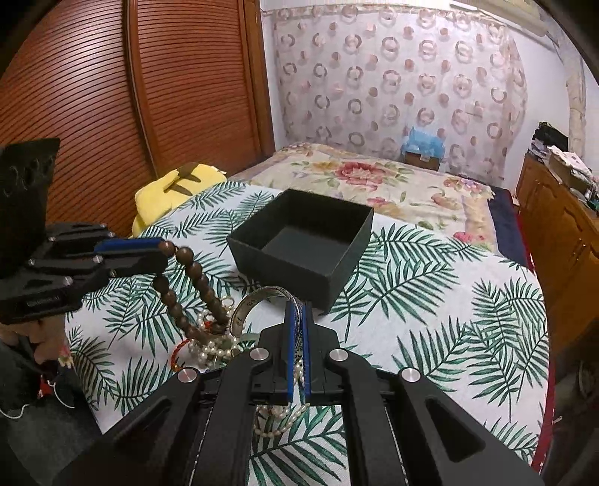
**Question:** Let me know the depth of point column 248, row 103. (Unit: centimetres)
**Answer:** Approximately 114.0 centimetres.

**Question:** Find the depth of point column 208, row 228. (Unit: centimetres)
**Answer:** It's 37.1 centimetres away.

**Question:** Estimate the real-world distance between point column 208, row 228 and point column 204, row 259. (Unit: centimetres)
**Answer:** 7.9 centimetres or so.

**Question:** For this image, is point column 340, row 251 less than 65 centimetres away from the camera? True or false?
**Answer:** true

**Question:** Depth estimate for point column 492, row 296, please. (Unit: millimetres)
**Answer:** Approximately 210 millimetres.

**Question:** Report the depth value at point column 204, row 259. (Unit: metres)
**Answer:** Roughly 0.313 metres.

